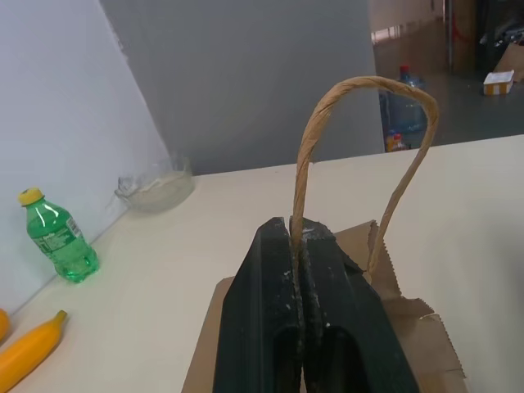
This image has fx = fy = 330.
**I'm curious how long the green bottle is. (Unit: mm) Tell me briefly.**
Probably 163mm.

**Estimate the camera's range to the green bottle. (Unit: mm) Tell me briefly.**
It's roughly 484mm from the lens.

